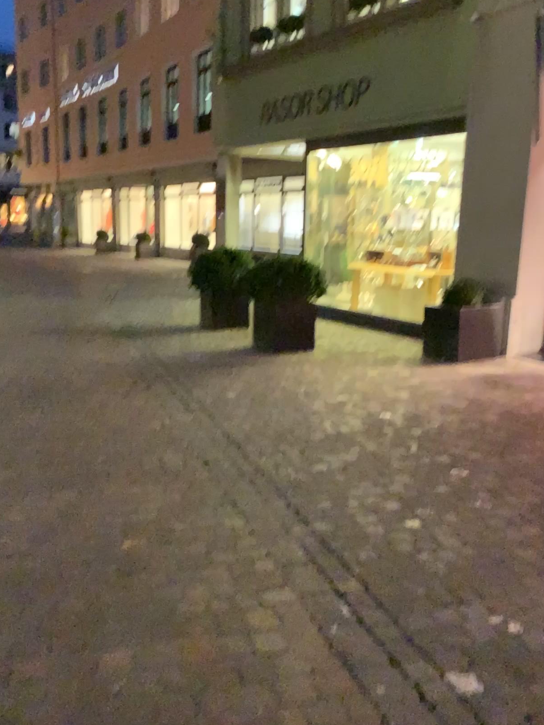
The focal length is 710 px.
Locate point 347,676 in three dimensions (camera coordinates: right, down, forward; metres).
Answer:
(0.22, 0.92, 2.08)

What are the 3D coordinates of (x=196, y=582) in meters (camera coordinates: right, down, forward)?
(-0.27, 0.80, 2.58)

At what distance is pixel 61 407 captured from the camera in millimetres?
4890

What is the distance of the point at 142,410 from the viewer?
4.89m

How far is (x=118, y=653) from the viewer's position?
2109mm

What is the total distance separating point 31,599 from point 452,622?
1.40 meters

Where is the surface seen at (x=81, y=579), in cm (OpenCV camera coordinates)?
(-68, 77, 253)

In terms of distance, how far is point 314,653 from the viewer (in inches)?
86.2

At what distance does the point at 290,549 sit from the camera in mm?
2897

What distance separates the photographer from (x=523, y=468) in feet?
12.6

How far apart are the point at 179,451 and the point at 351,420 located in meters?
1.29

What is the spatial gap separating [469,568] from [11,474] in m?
2.23

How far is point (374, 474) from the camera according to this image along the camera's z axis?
3765mm

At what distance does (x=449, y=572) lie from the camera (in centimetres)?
270

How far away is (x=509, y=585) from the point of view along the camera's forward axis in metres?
2.59

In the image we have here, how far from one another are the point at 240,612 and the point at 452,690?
0.72 metres
